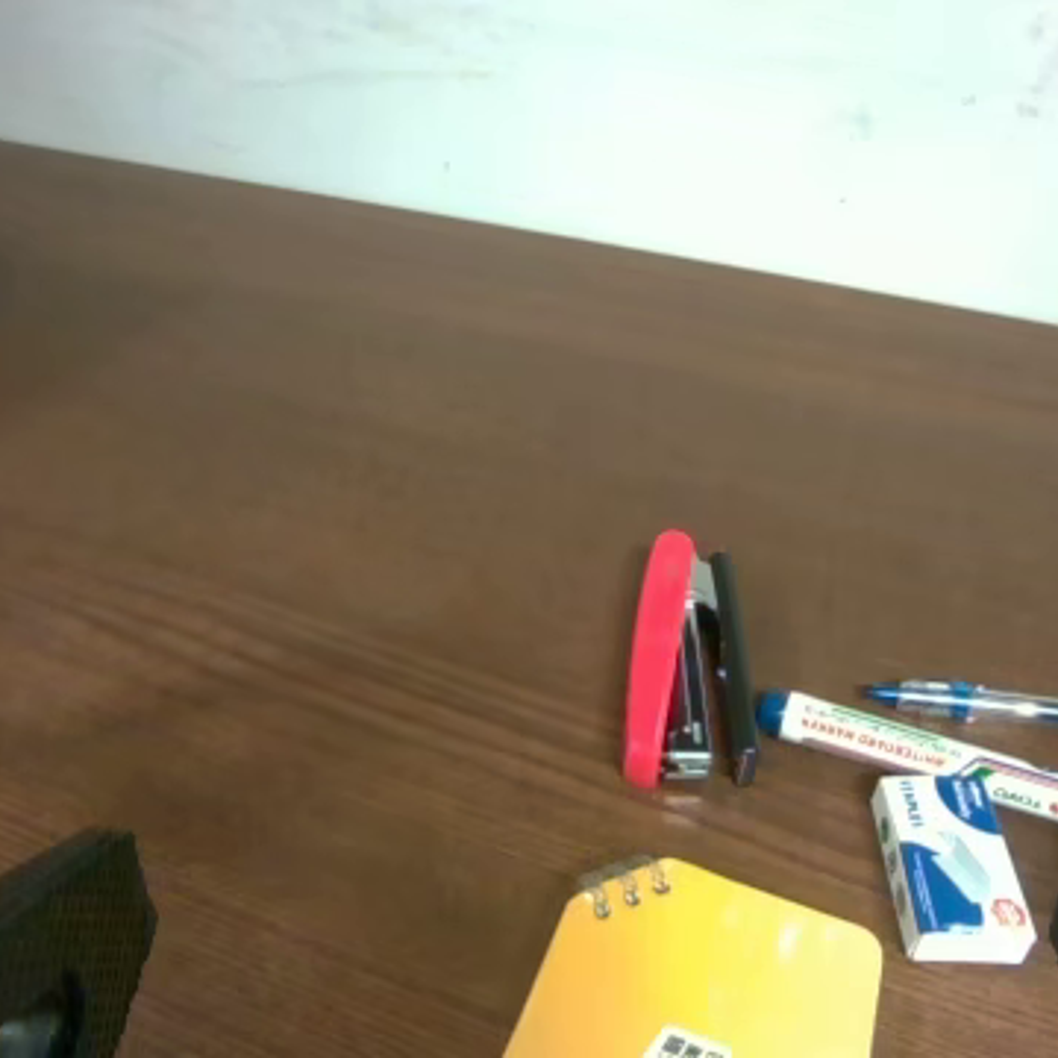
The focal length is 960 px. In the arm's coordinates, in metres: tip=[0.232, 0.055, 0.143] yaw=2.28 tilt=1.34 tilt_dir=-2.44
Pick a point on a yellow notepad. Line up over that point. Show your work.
Yellow notepad: pixel (700, 974)
Going straight down, the gripper lands: below the image
Gap right in the image ~ 0.030 m
Gap up in the image ~ 0.064 m
Image right, in the arm's axes = (cos(yaw), sin(yaw)) = (cos(2.28), sin(2.28)) = (-0.651, 0.759)
Image up, in the arm's axes = (-sin(yaw), cos(yaw)) = (-0.759, -0.651)
Move = gap right * image right + gap up * image up = 0.030 * (-0.651, 0.759) + 0.064 * (-0.759, -0.651) = (-0.068, -0.019) m
Goal = tip + move = (0.232, 0.055) + (-0.068, -0.019) = (0.164, 0.036) m
Distance to move = sqrt((-0.068)**2 + (-0.019)**2) = 0.071 m
Lined up before moving (within 0.02 m)? 0.071 >= 0.02, so no
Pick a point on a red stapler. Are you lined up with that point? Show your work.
Red stapler: pixel (674, 662)
Going straight down, the gripper lands: below the image
Gap right in the image ~ 0.028 m
Gap up in the image ~ 0.165 m
Image right, in the arm's axes = (cos(yaw), sin(yaw)) = (cos(2.28), sin(2.28)) = (-0.651, 0.759)
Image up, in the arm's axes = (-sin(yaw), cos(yaw)) = (-0.759, -0.651)
Move = gap right * image right + gap up * image up = 0.028 * (-0.651, 0.759) + 0.165 * (-0.759, -0.651) = (-0.143, -0.086) m
Goal = tip + move = (0.232, 0.055) + (-0.143, -0.086) = (0.089, -0.031) m
Distance to move = sqrt((-0.143)**2 + (-0.086)**2) = 0.167 m
Lined up (within 0.02 m)? 0.167 >= 0.02, so no
